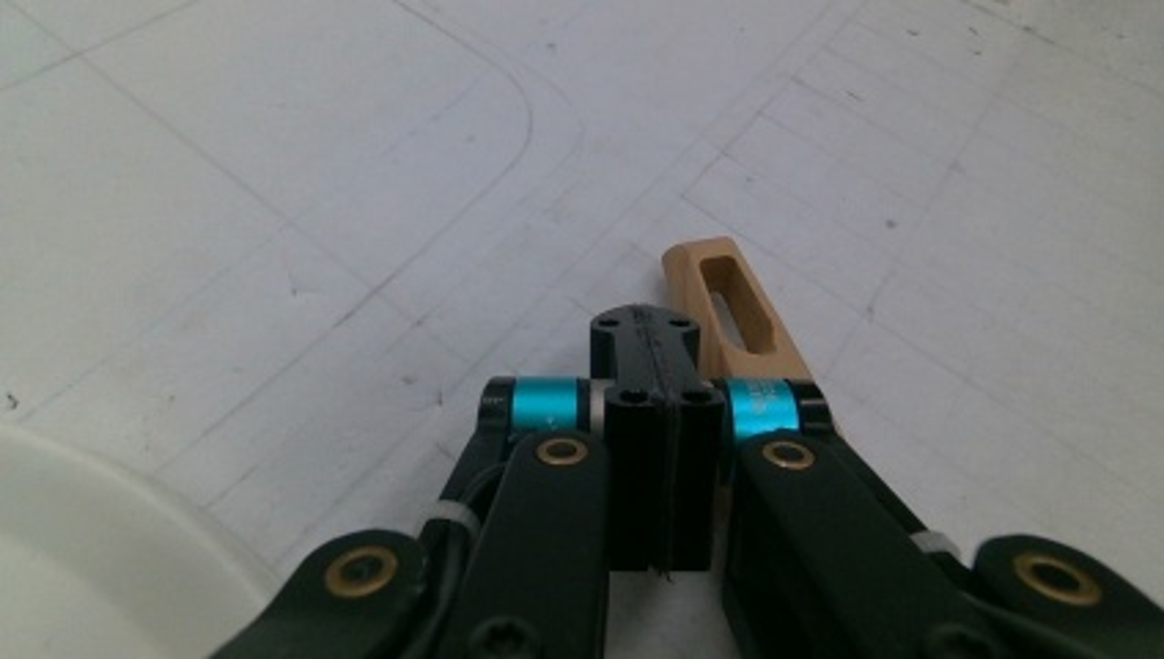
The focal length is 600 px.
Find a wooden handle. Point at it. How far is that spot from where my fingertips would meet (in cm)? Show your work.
Where the fingertips would meet: at (633, 368), depth ~ 11.4 cm
Wooden handle: at (704, 267), depth ~ 10.1 cm
Forward = object depth - fingertip depth = 10.1 - 11.4 = -1.3 cm
Right of the fingertips ~ 1.1 cm
Down from the fingertips ~ -1.8 cm
Total distance = sqrt(forward**2 + right**2 + down**2) = sqrt((-1.3)**2 + 1.1**2 + (-1.8)**2) = 2.5 cm
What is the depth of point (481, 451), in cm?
7.7
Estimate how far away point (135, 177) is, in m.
0.124
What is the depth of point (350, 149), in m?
0.134
